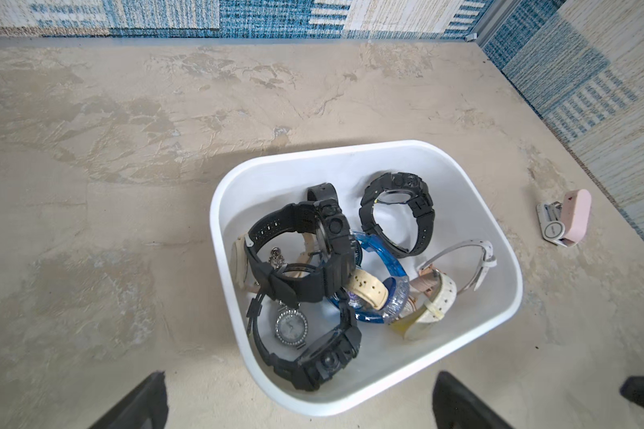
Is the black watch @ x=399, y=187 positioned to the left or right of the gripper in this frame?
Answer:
right
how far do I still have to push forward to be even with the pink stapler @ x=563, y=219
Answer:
approximately 245 millimeters
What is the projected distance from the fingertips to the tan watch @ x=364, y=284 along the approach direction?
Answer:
approximately 91 millimeters
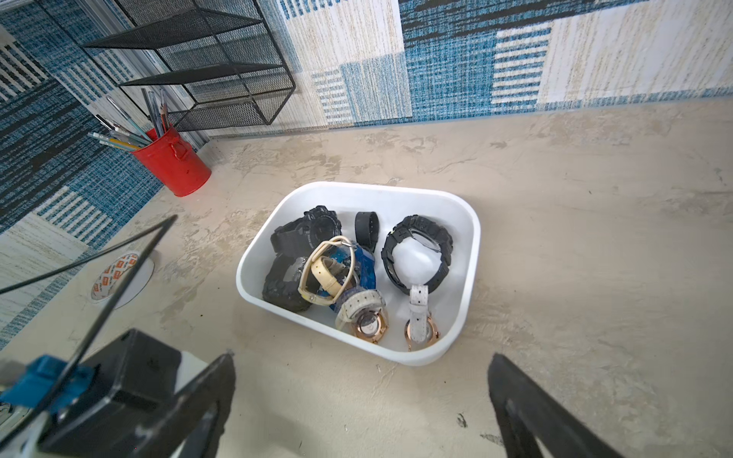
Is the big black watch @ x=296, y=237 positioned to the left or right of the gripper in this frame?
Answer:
left
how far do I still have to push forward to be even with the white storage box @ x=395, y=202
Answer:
approximately 228 millimeters
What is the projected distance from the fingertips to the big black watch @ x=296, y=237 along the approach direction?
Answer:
approximately 182 millimeters
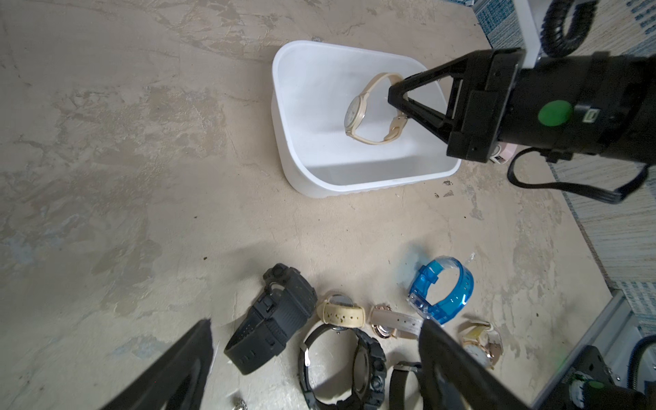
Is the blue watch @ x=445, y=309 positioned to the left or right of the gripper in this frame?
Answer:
right
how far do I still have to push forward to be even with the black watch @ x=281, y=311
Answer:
approximately 50 millimeters
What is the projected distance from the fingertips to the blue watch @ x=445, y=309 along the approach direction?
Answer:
approximately 104 millimeters
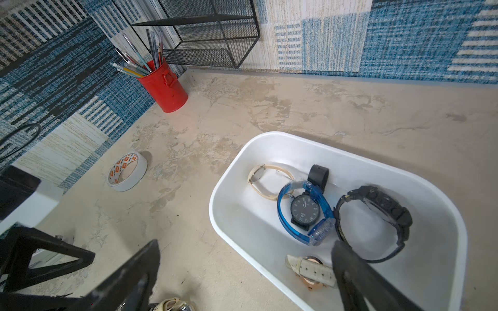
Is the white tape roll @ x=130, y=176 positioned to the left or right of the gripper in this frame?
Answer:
left
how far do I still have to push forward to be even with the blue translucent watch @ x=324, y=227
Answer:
approximately 91 millimeters
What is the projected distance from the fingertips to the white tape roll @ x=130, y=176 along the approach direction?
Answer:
approximately 268 millimeters
